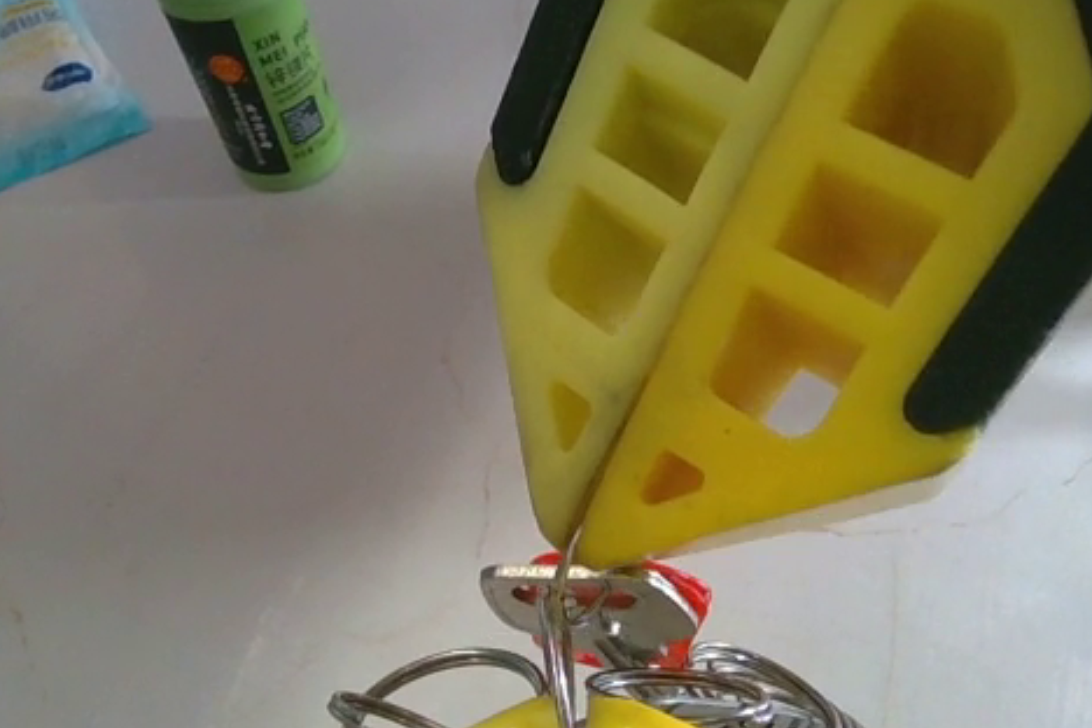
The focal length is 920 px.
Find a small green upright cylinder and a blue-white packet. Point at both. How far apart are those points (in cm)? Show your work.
Small green upright cylinder: at (243, 33), depth: about 33.0 cm
Blue-white packet: at (1, 61), depth: about 43.3 cm
Gap across the image: about 15.6 cm
Depth gap = 43.3 - 33.0 = 10.3 cm
Distance = sqrt(gap across the image^2 + depth gap^2) = sqrt(15.6^2 + 10.3^2) = 18.7 cm
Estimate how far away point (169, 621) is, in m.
0.29
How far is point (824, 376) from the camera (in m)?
0.08
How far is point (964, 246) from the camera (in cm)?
6.6
